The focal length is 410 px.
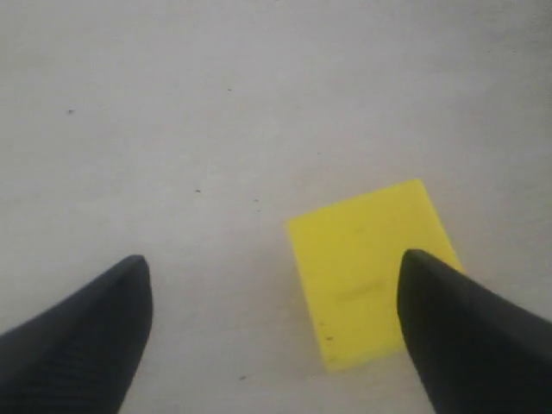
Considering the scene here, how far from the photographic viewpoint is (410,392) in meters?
0.200

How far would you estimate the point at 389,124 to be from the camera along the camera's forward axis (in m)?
0.270

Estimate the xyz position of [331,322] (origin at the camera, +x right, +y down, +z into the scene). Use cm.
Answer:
(2.3, 5.1, 15.8)

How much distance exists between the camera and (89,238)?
0.266 meters

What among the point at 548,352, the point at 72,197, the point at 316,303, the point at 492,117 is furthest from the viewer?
the point at 72,197

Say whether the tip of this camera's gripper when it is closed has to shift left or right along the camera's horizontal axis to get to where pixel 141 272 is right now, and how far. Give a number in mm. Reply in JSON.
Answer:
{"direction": "left", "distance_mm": 34}

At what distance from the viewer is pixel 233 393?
0.694 feet

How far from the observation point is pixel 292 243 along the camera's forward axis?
17.5cm

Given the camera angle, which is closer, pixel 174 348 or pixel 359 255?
pixel 359 255

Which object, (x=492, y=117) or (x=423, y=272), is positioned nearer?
(x=423, y=272)

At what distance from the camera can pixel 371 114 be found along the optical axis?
10.84 inches

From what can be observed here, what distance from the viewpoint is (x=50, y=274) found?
0.258 meters

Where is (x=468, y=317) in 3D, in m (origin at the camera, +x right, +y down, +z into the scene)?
(0.040, 0.026, 0.084)

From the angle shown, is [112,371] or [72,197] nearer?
[112,371]

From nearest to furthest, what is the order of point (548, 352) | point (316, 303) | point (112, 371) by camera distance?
point (548, 352) → point (112, 371) → point (316, 303)

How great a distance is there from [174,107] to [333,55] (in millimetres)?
122

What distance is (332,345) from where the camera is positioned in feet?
0.508

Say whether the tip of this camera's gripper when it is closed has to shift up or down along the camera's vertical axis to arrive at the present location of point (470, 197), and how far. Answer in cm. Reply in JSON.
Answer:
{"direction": "up", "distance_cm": 2.3}

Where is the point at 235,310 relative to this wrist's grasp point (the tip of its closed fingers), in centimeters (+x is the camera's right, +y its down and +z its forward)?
(-1.9, 3.9, 10.9)

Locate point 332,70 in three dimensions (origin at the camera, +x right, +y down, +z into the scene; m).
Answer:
(0.045, -0.084, 0.297)

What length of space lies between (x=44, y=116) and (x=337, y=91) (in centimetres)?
22.2

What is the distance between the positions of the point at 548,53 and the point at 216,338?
0.900 ft

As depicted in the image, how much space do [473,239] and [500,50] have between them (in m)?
0.137

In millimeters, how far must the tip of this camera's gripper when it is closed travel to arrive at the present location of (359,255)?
59

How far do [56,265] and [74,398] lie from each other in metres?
0.208

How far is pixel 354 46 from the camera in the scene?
304 mm

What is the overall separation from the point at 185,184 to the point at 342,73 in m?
0.135
